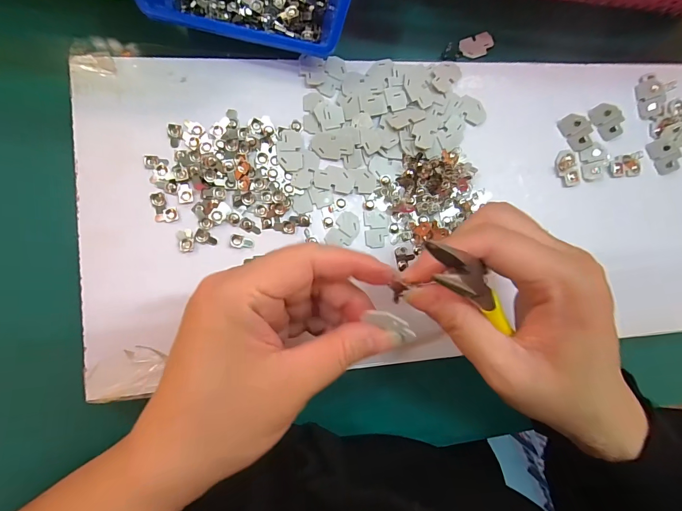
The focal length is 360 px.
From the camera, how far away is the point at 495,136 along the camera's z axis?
257 mm

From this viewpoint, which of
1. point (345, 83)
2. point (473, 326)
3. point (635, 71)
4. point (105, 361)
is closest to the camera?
point (473, 326)

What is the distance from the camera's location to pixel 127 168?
21.5 centimetres

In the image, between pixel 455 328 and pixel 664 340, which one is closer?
pixel 455 328

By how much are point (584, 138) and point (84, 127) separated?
332 mm

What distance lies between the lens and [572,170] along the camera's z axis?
10.21 inches

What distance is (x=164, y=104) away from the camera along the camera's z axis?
22.2 centimetres

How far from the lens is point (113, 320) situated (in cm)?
21.3

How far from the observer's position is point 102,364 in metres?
0.211

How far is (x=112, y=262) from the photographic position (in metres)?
0.213

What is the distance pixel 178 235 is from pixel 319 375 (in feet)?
0.419

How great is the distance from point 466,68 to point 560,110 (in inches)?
3.08

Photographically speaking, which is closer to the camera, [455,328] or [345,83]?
[455,328]

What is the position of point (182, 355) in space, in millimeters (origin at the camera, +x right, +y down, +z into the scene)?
(-65, 41, 146)

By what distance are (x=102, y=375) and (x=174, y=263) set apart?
0.077 m

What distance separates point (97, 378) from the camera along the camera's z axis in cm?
20.9

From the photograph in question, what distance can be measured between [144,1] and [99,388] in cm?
22.2

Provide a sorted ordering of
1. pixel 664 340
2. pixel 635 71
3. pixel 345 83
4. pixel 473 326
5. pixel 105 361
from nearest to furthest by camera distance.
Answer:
pixel 473 326
pixel 105 361
pixel 345 83
pixel 635 71
pixel 664 340

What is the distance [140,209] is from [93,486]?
0.142 m

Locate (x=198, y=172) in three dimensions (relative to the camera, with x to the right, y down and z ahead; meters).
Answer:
(-0.088, -0.051, 0.219)

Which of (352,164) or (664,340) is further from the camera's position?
(664,340)

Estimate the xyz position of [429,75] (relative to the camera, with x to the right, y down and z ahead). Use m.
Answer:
(0.061, -0.124, 0.244)

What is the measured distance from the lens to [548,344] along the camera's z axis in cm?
15.4
